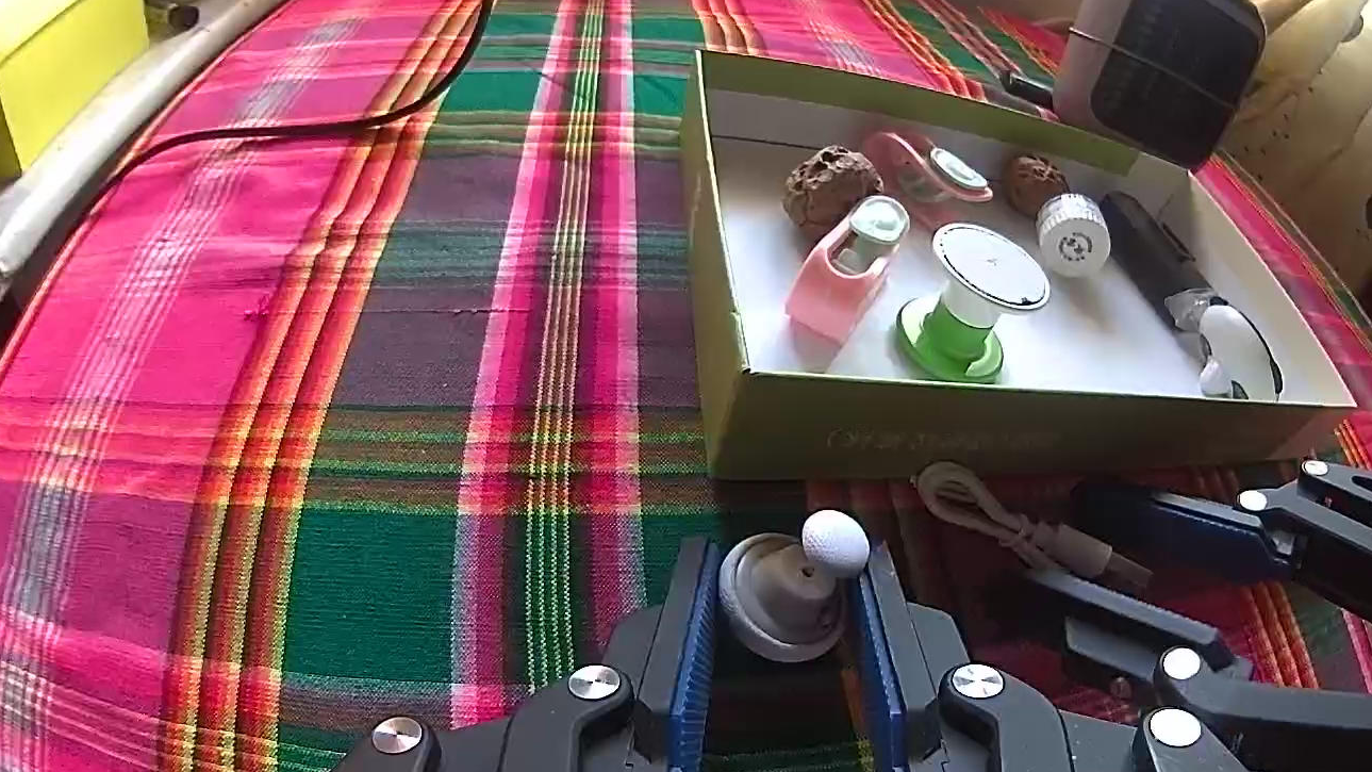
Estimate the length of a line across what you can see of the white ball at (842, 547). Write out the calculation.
True size ≈ 1.2 cm
Edges: (803, 523), (867, 562)
Size in pixels = √((867 − 803)² + (562 − 523)²) = 75 px
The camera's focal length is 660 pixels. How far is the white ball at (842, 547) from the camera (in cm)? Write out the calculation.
Distance = focal length × true size ÷ size in pixels = 660 × 1.2 ÷ 75 = 10.6 cm
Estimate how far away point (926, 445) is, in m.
0.14
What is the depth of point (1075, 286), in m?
0.23
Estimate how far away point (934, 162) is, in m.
0.21
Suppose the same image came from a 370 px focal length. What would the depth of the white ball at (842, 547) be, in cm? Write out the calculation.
Distance = focal length × true size ÷ size in pixels = 370 × 1.2 ÷ 75 = 5.9 cm
